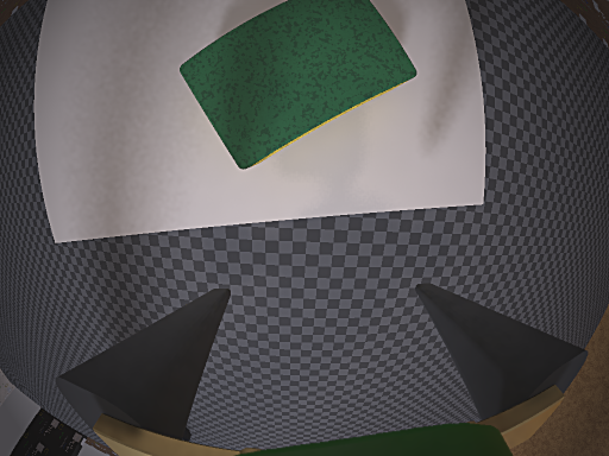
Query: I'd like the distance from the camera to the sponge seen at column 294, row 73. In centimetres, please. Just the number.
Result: 9.5
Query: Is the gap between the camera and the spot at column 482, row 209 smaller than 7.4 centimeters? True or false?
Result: false
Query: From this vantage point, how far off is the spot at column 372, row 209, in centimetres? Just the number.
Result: 15.2
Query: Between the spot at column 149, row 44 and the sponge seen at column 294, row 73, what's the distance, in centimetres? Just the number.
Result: 11.3
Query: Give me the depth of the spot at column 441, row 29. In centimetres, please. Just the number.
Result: 11.3
